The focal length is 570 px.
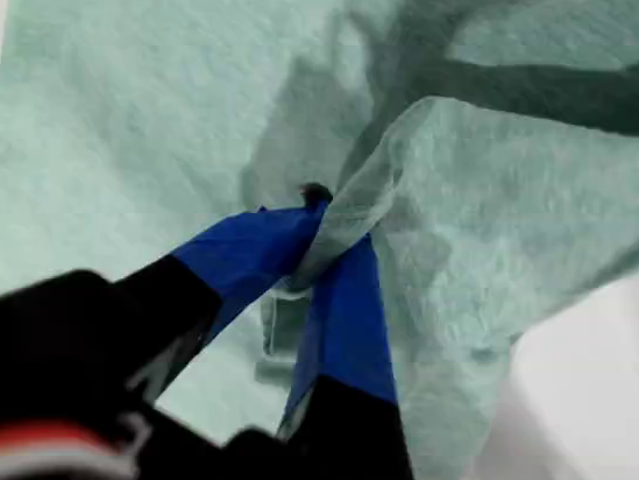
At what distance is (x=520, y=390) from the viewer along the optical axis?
182 millimetres

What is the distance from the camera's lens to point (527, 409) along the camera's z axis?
0.183 metres

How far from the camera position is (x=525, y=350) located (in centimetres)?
17.8

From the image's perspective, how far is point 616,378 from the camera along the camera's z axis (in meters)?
0.168

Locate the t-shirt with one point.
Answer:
(513, 204)

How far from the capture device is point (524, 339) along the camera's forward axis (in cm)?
17.7

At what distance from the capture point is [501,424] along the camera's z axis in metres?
0.188

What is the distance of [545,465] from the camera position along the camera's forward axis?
18.6 cm
